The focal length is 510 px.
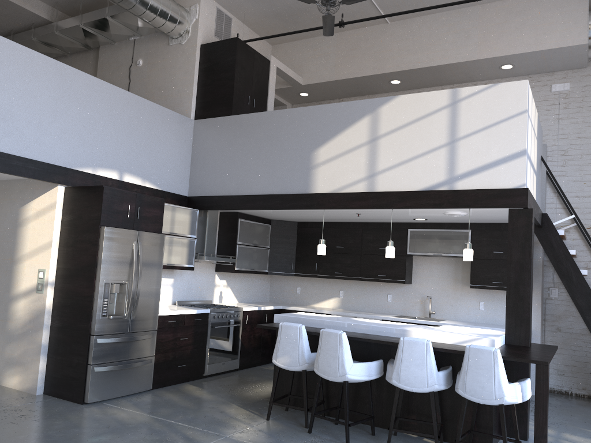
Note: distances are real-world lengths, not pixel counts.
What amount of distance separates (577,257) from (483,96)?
3.21 meters

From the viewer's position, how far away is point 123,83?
8.07 meters

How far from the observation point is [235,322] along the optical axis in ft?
23.3

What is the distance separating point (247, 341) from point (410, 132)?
373 centimetres

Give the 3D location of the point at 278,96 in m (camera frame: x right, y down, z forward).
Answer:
(-0.31, -2.42, 9.31)

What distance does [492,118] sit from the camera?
207 inches

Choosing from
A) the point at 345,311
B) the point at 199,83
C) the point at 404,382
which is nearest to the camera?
the point at 404,382

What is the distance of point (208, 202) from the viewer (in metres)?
6.96

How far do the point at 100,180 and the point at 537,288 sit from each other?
19.1 feet

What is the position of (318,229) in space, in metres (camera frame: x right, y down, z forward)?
(0.38, 0.01, 8.36)

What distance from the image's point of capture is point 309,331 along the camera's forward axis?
495 centimetres

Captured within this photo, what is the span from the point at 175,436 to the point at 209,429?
35 cm

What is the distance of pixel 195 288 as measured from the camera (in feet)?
24.2

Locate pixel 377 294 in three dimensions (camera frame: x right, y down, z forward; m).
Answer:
(1.30, 1.03, 8.09)

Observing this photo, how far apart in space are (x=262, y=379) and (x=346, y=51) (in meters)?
5.30

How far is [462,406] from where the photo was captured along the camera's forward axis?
13.5 ft

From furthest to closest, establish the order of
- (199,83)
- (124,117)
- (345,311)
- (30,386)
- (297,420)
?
(345,311), (199,83), (124,117), (30,386), (297,420)

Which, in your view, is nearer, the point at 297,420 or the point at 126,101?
the point at 297,420

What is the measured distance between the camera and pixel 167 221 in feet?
20.9

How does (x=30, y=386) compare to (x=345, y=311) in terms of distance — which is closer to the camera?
(x=30, y=386)

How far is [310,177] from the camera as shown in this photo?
6236 millimetres

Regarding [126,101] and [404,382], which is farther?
[126,101]

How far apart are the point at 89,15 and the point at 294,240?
15.2 ft
